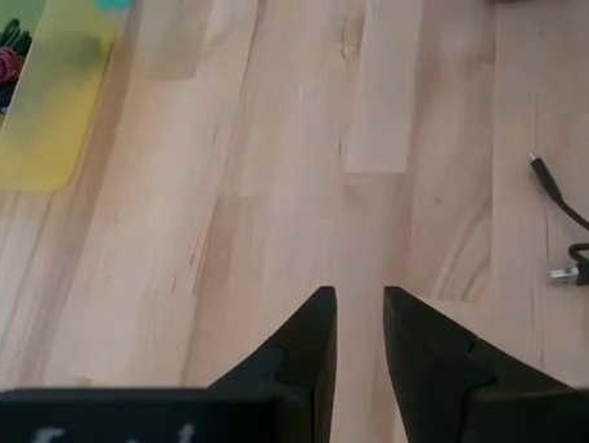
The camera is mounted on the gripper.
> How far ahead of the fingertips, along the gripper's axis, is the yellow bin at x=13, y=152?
8.0 inches
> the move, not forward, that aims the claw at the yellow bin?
Left by 9.2 inches, up by 0.4 inches
